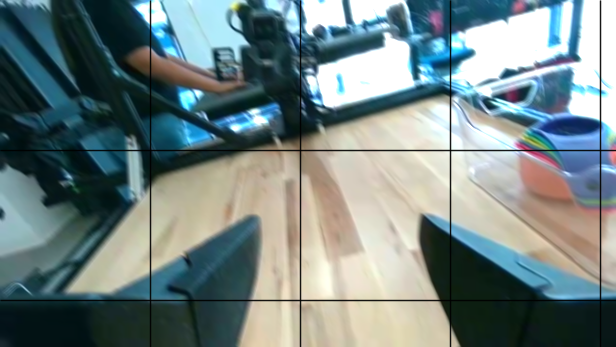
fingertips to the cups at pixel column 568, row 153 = 12.7 inches.
